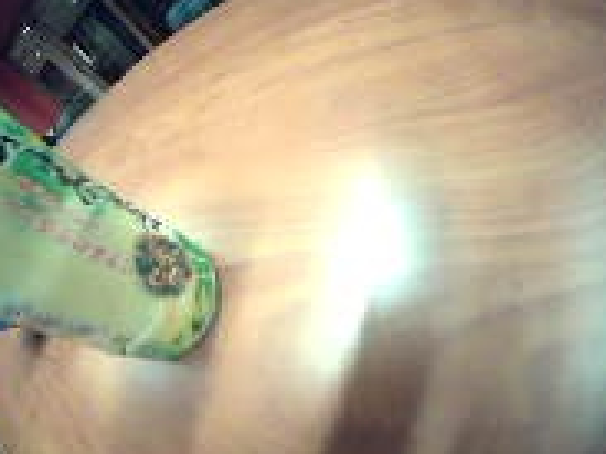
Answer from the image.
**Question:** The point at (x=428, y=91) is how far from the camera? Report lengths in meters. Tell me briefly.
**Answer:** The depth is 0.117 meters.

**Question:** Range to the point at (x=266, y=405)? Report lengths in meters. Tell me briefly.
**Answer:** The camera is 0.082 meters from the point at (x=266, y=405).

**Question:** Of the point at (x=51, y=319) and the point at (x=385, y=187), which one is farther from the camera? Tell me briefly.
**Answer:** The point at (x=385, y=187) is the more distant one.

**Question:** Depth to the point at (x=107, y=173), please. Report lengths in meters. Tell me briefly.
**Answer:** The depth is 0.267 meters.

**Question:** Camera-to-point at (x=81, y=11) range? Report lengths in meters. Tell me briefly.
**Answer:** That's 1.864 meters.

